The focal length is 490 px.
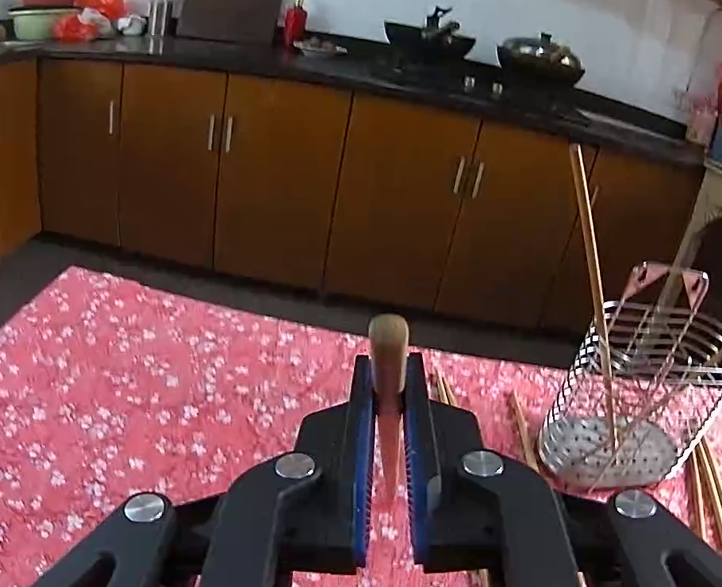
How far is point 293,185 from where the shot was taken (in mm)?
1439

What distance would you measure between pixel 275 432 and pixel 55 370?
7.49 inches

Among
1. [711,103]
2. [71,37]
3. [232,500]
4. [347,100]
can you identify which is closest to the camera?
[232,500]

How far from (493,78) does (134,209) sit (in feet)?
4.35

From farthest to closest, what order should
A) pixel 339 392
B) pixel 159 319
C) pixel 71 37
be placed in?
pixel 71 37
pixel 159 319
pixel 339 392

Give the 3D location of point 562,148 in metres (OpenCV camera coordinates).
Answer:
(0.595, -0.421, 1.312)

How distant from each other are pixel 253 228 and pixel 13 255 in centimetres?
94.4

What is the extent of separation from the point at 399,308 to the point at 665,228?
0.95m

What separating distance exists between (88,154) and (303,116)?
778 mm

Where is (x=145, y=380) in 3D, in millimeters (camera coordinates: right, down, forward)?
(-173, 72, 364)

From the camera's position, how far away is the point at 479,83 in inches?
57.80

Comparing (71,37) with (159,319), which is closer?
(159,319)

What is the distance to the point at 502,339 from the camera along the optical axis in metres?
1.62

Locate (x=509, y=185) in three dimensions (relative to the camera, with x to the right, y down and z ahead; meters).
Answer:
(0.441, -0.318, 1.383)

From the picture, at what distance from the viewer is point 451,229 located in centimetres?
147.0

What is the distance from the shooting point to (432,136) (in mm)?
1331

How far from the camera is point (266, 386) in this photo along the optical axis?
0.39 metres

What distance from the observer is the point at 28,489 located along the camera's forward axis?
24.8 centimetres

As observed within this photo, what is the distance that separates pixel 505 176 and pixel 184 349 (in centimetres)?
119.3

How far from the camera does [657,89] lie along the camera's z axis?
5.442ft

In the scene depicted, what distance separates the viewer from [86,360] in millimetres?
363

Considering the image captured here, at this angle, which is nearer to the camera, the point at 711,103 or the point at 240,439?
the point at 240,439

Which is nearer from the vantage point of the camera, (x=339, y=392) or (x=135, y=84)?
(x=339, y=392)
